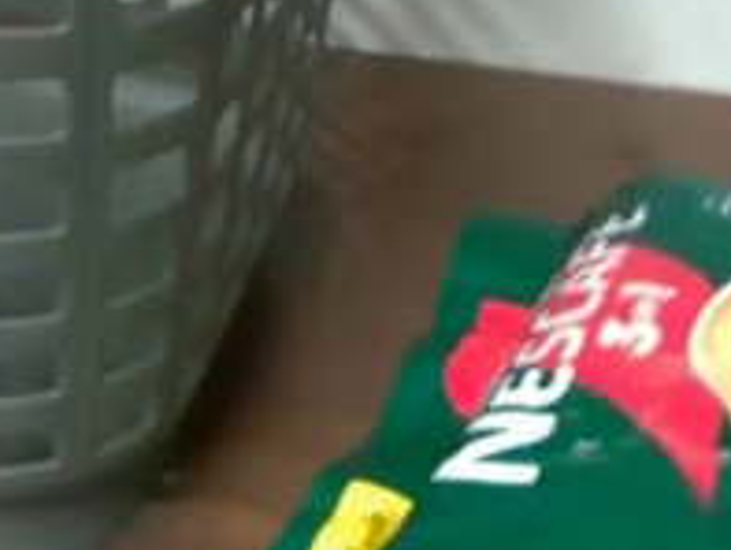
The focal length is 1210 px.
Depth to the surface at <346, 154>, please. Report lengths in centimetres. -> 52.7 cm
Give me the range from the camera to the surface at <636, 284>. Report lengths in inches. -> 13.0 in
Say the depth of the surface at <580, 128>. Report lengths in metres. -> 0.569 m
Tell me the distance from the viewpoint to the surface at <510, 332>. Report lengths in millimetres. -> 375 mm
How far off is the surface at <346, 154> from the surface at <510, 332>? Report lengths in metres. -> 0.176 m
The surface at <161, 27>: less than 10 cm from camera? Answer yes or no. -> no
